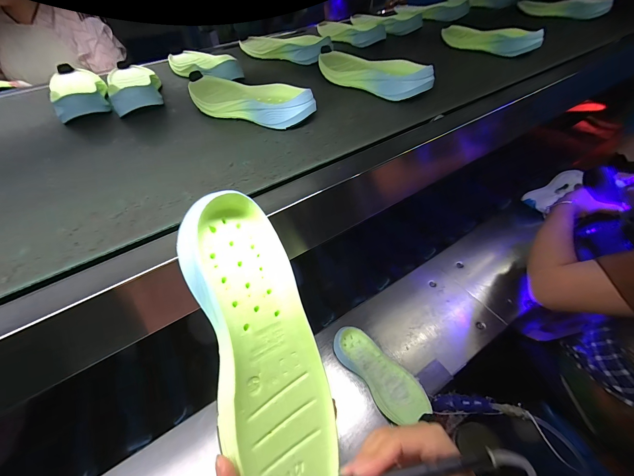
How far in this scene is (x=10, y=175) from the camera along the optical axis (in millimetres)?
420

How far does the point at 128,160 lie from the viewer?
43.9cm

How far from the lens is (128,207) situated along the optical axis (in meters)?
0.355

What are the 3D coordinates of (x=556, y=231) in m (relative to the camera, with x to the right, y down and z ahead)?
(0.481, -0.014, 0.555)

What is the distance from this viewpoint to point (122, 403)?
2.055 feet

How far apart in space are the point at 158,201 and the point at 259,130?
214mm

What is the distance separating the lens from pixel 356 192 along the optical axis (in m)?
0.783

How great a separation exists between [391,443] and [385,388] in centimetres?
37.2

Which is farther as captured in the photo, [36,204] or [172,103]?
[172,103]

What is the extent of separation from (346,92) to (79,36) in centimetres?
100.2

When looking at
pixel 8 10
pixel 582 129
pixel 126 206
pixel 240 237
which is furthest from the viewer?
pixel 582 129

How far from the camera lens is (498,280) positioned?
0.731 metres

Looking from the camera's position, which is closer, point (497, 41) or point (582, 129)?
point (497, 41)

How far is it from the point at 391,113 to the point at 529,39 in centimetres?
43.4

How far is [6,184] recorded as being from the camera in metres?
0.407

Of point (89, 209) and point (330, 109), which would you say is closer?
point (89, 209)

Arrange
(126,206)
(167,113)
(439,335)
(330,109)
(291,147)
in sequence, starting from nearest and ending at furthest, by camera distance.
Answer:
(126,206) → (291,147) → (330,109) → (167,113) → (439,335)

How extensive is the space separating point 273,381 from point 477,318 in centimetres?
60.2

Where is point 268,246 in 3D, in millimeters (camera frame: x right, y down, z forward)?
(-49, 8, 279)

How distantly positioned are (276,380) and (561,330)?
31.27 inches

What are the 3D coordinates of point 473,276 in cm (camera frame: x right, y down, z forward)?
(42.3, 10.4, 74.6)

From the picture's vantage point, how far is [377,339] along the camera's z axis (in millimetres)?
648

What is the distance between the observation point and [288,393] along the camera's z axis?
0.259m
